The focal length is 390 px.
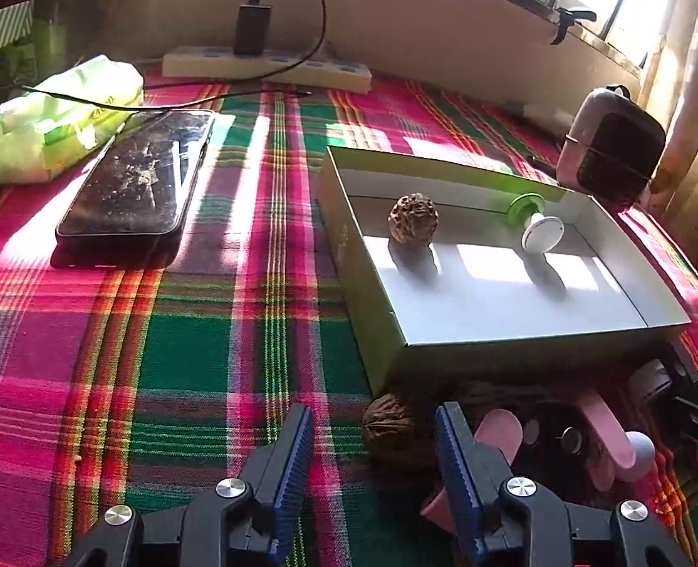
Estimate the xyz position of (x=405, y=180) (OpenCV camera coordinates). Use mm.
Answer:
(37, -69, 249)

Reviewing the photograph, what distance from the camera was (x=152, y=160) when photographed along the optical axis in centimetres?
21.9

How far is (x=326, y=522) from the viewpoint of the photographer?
0.366 ft

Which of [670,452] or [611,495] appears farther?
[670,452]

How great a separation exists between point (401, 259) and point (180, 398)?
13.6 cm

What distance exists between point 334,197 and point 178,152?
120mm

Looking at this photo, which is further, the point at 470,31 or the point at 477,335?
the point at 470,31

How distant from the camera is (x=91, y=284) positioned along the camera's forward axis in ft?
0.52

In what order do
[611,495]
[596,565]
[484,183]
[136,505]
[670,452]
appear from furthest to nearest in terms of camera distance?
[484,183], [670,452], [611,495], [136,505], [596,565]

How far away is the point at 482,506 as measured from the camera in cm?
6.8

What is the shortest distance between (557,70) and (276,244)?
64.9 centimetres

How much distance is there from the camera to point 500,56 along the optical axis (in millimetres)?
531

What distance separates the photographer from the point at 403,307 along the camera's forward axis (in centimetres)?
18.7

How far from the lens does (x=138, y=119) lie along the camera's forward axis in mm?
255

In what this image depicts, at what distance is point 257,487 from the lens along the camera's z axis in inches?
3.06

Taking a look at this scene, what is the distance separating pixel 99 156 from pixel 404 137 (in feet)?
0.88

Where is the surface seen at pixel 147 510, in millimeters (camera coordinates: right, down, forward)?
(-68, 73, 99)

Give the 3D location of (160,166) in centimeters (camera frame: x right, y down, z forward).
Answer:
(-12.0, -7.6, 21.6)

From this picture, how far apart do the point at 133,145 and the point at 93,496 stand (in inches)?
8.80

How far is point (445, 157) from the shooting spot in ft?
1.12

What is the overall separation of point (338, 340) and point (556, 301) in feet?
0.49

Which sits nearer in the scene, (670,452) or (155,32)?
(670,452)

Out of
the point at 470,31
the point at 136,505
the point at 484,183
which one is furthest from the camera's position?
the point at 470,31
